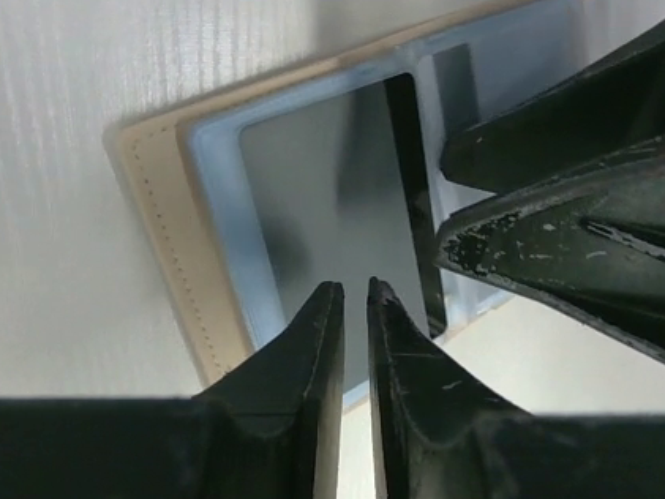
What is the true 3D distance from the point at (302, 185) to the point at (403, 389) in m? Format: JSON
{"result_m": 0.087}

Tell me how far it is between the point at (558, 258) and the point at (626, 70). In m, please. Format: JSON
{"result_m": 0.058}

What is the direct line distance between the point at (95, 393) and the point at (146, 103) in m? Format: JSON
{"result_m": 0.071}

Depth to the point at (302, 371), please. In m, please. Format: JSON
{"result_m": 0.091}

